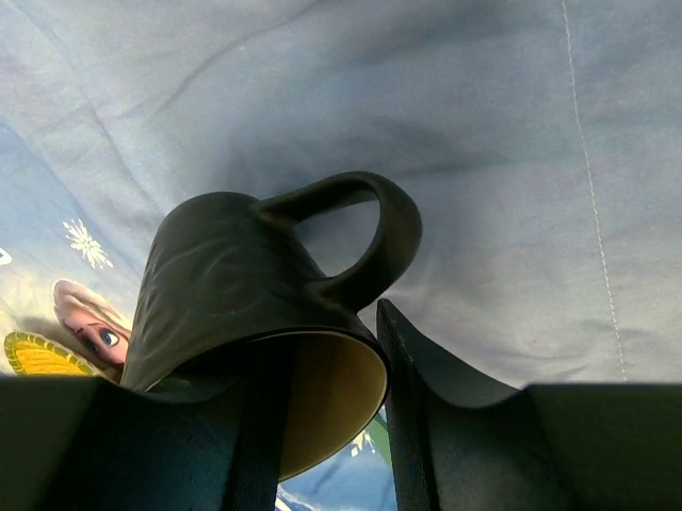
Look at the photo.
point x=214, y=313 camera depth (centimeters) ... 9.4
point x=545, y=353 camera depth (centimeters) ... 13.7
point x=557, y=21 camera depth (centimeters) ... 8.9
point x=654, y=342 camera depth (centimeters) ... 11.9
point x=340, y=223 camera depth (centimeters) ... 14.6
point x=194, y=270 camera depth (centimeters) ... 10.9
